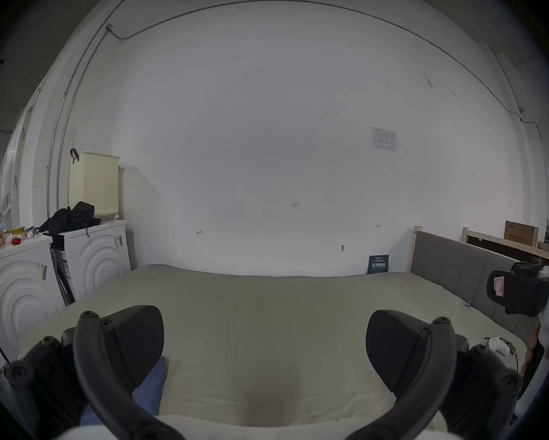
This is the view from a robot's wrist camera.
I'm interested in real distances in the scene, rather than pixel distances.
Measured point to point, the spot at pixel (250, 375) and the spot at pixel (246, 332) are 8 inches apart.
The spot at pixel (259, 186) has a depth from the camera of 44 inches.
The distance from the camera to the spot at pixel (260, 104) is 42 inches.
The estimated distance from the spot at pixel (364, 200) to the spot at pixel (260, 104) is 37 inches.
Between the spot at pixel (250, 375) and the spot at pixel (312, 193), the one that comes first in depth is the spot at pixel (250, 375).
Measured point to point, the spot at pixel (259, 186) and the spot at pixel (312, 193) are 13 inches apart.
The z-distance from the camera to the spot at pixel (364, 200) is 45 inches.
